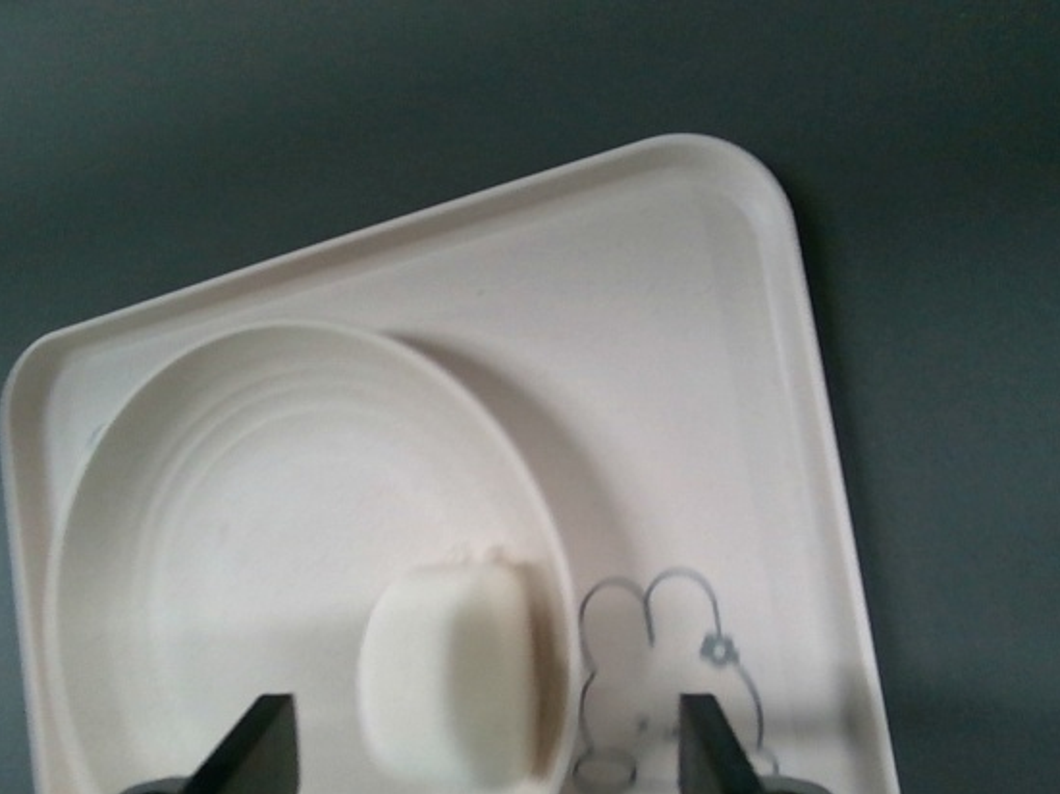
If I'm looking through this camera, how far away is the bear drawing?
Its depth is about 21.3 centimeters.

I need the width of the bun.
Something like 5.6 centimeters.

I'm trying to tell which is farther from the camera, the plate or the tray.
The plate sits farther back.

